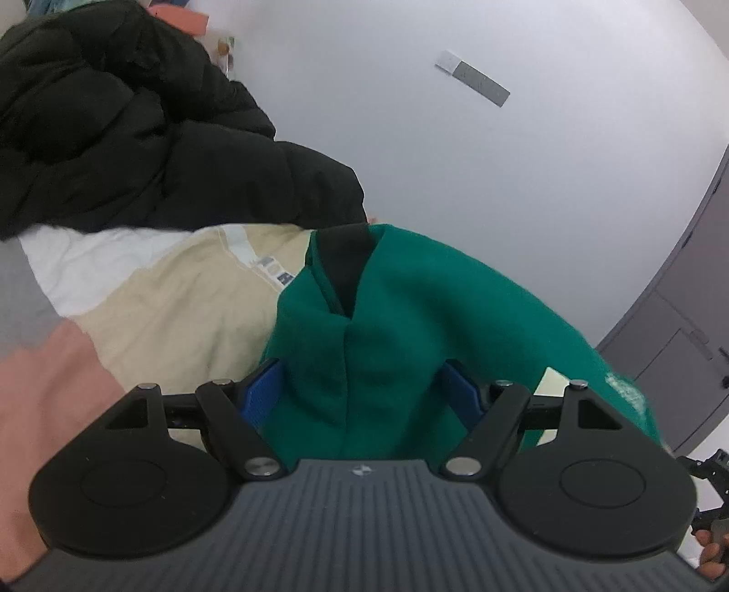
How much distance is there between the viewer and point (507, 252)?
146.2cm

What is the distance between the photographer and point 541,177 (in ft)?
4.277

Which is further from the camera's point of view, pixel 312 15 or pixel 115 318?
pixel 312 15

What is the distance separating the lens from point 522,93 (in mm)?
1162

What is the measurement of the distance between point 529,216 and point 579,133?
48.0 cm

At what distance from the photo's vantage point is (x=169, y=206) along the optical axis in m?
0.316

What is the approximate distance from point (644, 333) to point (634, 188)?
79.0 centimetres

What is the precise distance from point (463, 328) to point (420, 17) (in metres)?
1.534

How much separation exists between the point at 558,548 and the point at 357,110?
4.959 ft

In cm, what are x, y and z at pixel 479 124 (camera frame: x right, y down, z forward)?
(47.1, -71.5, 125.2)

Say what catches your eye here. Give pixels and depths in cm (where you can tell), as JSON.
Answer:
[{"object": "black puffer jacket", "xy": [114, 137]}, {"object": "green sweatshirt", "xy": [410, 319]}, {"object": "grey door", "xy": [684, 296]}, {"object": "black collar", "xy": [349, 269]}, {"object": "white garment", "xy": [91, 260], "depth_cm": 22.0}]

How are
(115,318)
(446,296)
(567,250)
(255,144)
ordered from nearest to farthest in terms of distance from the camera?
(446,296) < (115,318) < (255,144) < (567,250)

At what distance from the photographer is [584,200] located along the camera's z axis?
1313 millimetres

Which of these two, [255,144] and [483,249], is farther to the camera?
[483,249]

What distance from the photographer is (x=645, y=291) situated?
58.81 inches

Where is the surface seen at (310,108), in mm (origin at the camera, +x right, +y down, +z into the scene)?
(-250, -814, 1320)

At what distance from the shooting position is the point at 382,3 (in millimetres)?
1071

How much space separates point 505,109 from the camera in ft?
3.962
